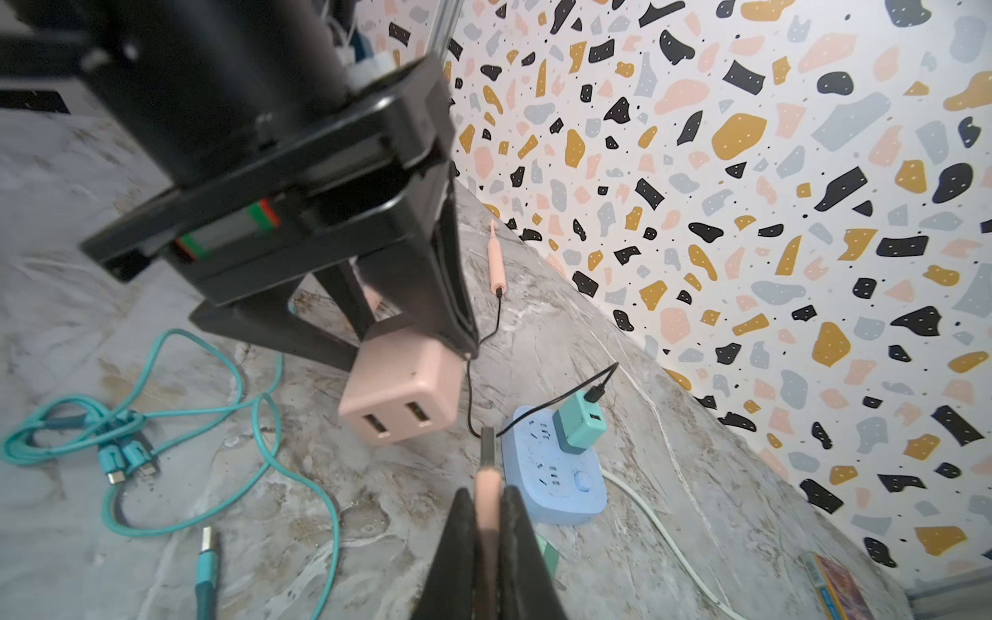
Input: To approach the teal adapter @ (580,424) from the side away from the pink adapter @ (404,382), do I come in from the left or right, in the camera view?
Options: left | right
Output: right
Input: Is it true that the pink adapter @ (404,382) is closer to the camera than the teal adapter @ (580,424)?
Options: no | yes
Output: yes
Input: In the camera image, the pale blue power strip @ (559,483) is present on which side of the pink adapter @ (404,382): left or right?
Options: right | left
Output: right
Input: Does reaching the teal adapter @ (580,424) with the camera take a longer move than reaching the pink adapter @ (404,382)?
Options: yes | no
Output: yes
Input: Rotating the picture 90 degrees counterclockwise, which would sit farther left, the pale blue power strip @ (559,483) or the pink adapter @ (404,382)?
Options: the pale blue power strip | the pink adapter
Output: the pink adapter
